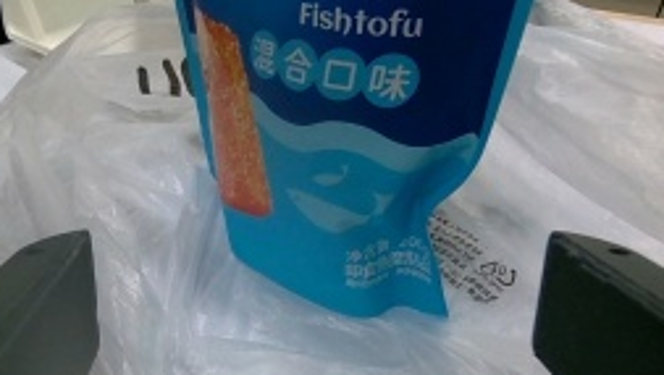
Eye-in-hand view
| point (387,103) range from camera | 17.4cm |
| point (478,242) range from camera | 26.6cm |
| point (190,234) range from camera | 27.9cm |
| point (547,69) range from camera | 42.6cm |
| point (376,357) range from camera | 21.2cm |
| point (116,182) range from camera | 30.6cm |
